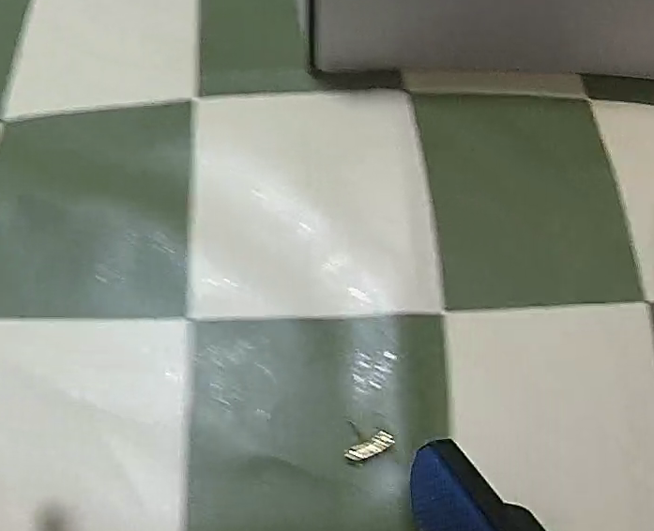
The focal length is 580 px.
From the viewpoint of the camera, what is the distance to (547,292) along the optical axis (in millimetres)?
171

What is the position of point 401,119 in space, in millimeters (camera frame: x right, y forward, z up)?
(27, 192, 49)

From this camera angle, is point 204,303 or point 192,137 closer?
point 204,303

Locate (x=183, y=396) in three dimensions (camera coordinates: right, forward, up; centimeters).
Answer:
(-3.9, 15.3, -3.6)

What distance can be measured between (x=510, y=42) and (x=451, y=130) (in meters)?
0.041

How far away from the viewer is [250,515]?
14.2cm

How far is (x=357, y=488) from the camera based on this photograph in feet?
0.481

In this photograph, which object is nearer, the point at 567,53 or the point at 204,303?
the point at 204,303

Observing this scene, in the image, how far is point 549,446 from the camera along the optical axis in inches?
6.06

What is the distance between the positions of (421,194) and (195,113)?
0.263ft

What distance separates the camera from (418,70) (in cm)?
20.0

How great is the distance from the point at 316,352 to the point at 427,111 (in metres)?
0.092

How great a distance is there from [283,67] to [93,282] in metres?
0.101

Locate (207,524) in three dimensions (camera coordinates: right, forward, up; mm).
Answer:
(-29, 140, -69)

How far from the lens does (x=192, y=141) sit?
0.184 metres

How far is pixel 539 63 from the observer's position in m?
0.199

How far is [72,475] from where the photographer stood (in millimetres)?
141

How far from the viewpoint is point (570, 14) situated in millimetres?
175

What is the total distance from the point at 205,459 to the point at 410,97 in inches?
5.34

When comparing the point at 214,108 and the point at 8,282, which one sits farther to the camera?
the point at 214,108

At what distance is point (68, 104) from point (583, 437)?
0.204 m
